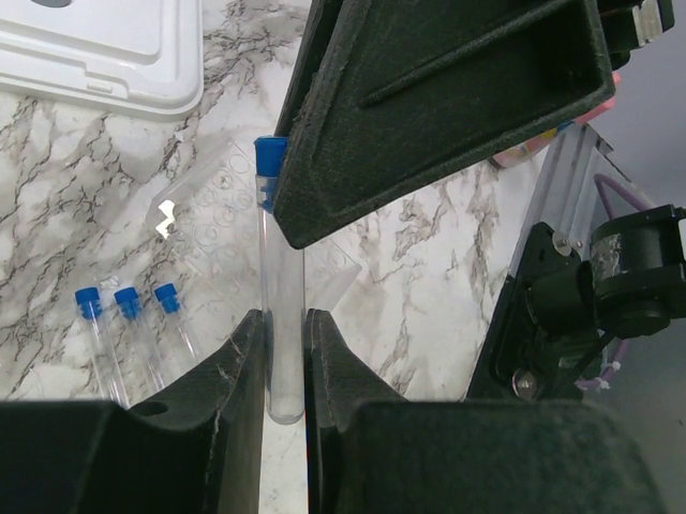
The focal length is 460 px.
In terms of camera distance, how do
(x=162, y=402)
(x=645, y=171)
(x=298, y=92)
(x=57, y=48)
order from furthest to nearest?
(x=645, y=171), (x=57, y=48), (x=298, y=92), (x=162, y=402)

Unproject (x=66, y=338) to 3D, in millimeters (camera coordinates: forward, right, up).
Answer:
(256, -160, -47)

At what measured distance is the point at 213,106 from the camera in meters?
0.359

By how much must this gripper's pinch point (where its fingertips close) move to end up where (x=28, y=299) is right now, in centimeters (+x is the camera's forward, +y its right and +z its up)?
(10.4, -16.3, -0.4)

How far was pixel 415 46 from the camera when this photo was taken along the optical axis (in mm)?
106

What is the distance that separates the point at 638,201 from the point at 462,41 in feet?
2.158

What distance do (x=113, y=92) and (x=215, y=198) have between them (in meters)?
0.098

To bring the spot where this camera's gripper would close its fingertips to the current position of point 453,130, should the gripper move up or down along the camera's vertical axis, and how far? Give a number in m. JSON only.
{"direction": "up", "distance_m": 0.051}

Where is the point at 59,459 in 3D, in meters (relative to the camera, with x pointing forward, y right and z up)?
(0.030, -0.019, -0.014)

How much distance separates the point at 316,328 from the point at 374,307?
255 mm

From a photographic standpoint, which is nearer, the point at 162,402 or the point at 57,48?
the point at 162,402

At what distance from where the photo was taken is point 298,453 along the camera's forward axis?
306 mm

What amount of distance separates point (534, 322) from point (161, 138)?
0.367 meters

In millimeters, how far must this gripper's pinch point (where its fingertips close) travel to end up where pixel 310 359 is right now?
39

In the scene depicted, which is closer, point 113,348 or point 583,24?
point 583,24

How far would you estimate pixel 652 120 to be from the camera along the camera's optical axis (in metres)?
0.601

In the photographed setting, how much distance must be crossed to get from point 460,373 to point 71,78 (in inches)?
14.51

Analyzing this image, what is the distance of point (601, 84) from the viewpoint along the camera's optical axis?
4.06 inches

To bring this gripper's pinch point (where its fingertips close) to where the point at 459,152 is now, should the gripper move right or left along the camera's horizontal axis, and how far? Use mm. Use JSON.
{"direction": "right", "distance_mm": 44}

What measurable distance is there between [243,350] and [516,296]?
40.1 cm

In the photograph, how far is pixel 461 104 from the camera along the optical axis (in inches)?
4.35

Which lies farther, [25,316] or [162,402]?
[25,316]

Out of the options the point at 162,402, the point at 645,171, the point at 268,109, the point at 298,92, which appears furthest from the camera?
the point at 645,171

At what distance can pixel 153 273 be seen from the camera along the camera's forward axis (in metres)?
0.294

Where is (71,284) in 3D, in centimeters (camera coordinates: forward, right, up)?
(26.6, -16.3, -1.6)

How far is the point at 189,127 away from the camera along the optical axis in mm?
342

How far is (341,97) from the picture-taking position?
0.106 metres
